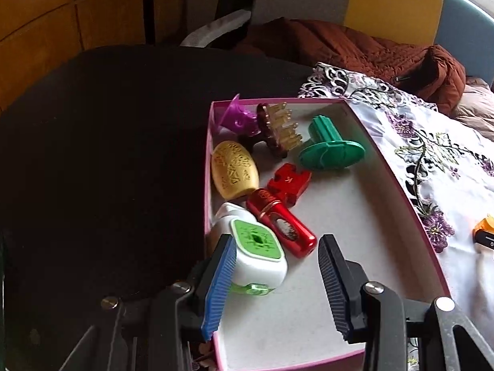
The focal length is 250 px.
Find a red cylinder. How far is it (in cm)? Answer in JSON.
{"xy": [294, 235], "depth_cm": 19.8}
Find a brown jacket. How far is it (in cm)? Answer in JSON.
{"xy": [427, 72], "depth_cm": 61.1}
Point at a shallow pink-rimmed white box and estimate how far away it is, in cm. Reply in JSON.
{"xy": [283, 330], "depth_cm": 16.0}
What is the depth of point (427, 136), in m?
0.373
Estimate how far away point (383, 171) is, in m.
0.256
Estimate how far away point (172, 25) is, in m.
1.056
